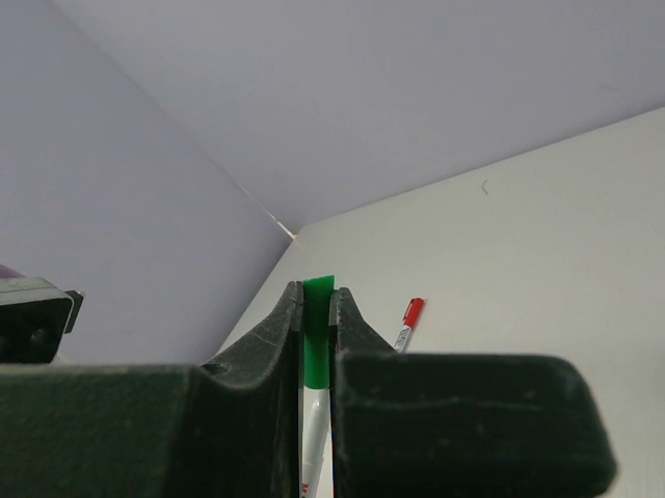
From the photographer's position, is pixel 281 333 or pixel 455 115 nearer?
pixel 281 333

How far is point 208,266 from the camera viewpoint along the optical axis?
2.782 feet

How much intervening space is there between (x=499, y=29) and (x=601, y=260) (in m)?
0.294

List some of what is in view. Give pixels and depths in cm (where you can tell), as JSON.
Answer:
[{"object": "pen", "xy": [315, 425]}, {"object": "red cap", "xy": [408, 322], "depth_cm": 47.5}]

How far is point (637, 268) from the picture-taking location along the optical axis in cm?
34.6

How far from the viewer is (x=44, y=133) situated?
27.19 inches

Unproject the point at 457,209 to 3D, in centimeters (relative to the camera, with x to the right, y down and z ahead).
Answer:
(16.9, -5.4, 59.0)

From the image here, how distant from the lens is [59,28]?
2.409 feet

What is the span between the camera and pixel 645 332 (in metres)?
0.305

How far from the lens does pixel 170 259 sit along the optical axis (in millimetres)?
798

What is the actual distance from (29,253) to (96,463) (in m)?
0.786

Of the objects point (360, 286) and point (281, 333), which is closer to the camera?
point (281, 333)

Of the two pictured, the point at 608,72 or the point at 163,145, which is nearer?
the point at 608,72

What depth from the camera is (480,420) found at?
3.1 cm

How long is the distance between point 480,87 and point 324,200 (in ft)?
1.312

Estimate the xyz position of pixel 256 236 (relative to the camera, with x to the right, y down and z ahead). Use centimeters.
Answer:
(-19.3, -2.3, 93.7)

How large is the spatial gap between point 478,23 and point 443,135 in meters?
0.169

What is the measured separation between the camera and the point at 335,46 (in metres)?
0.581
